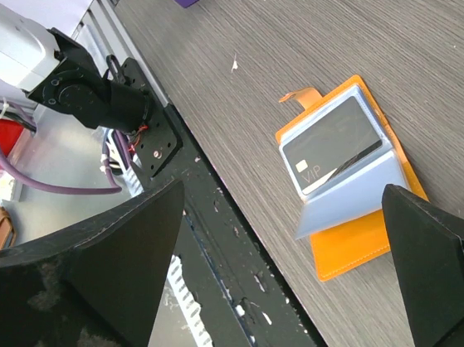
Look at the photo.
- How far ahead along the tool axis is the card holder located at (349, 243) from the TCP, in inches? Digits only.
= 1.5
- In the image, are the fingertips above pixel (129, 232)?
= yes
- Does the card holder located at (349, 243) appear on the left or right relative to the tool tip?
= right
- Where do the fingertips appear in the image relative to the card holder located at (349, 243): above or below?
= above
